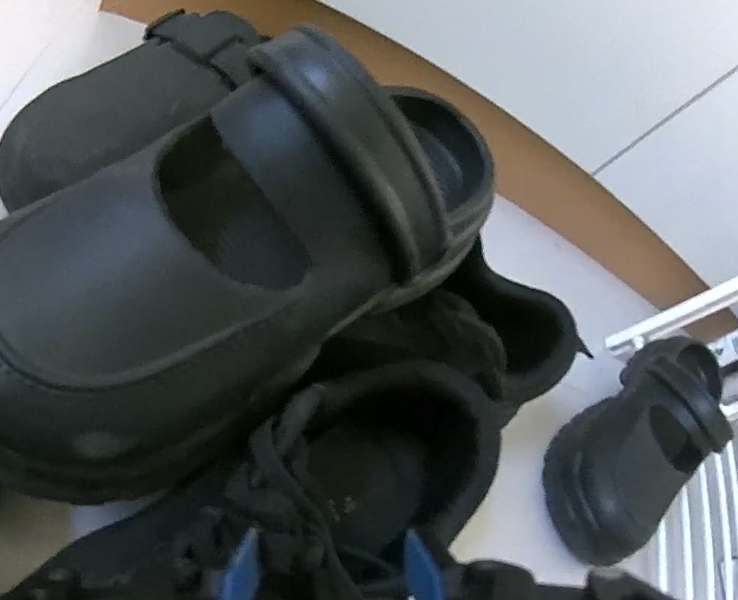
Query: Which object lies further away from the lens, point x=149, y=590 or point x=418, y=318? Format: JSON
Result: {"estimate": "point x=418, y=318"}
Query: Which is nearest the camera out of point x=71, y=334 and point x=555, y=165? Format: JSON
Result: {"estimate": "point x=71, y=334"}
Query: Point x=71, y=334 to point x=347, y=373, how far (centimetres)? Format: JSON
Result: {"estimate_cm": 13.3}
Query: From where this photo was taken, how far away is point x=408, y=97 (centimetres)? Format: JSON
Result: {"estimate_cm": 25.0}
